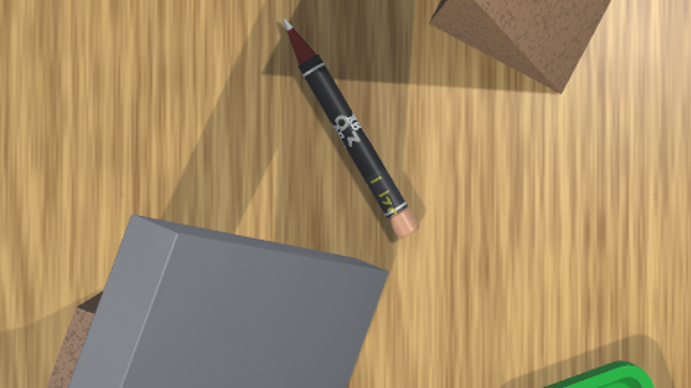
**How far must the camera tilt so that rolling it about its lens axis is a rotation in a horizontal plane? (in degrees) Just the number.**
2

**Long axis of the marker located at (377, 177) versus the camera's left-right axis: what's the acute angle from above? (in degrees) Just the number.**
60

